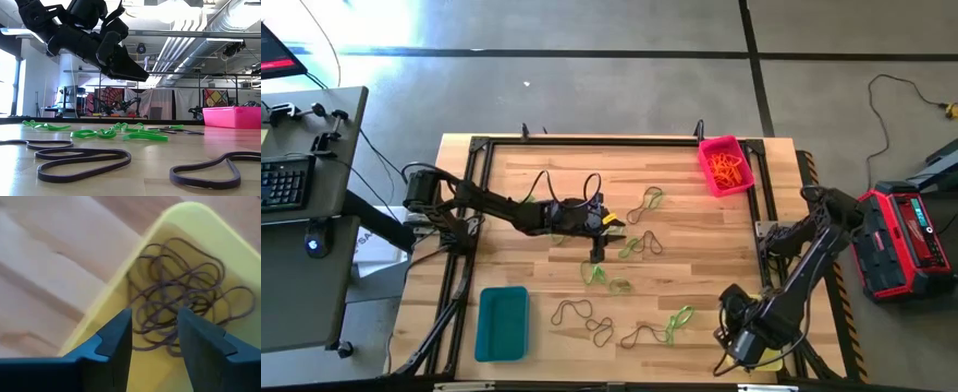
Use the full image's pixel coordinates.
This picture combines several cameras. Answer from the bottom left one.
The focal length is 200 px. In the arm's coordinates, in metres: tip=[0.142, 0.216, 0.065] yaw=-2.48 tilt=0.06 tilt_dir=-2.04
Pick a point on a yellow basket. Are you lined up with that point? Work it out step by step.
Yellow basket: pixel (257, 288)
Where the gripper would land: (146, 276)
Gap right in the picture: about 0.096 m
Gap up in the picture: about -0.007 m
Picture right, in the arm's axes = (cos(yaw), sin(yaw)) = (cos(-2.48), sin(-2.48)) = (-0.789, -0.614)
Picture up, in the arm's axes = (-sin(yaw), cos(yaw)) = (0.614, -0.789)
Move = gap right * picture right + gap up * picture up = 0.096 * (-0.789, -0.614) + (-0.007) * (0.614, -0.789) = (-0.080, -0.053) m
Target = tip + move = (0.142, 0.216) + (-0.080, -0.053) = (0.062, 0.163) m
Length of the move = sqrt((-0.080)^2 + (-0.053)^2) = 0.096 m
Lined up (within 0.02 m)? 0.096 >= 0.02, so no
